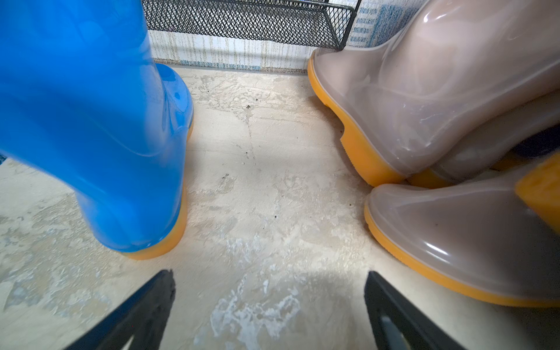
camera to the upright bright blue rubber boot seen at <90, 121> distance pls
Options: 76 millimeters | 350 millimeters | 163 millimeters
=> 76 millimeters
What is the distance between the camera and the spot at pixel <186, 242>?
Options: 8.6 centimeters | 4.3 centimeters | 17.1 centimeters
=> 17.1 centimeters
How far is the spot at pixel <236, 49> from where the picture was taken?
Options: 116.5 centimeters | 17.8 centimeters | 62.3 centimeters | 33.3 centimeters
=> 33.3 centimeters
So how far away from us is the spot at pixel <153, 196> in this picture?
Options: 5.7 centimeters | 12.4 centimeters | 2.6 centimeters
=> 12.4 centimeters
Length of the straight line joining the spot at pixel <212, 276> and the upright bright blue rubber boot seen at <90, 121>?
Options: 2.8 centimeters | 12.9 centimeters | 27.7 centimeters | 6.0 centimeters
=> 12.9 centimeters
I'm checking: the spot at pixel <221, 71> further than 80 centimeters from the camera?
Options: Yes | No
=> No
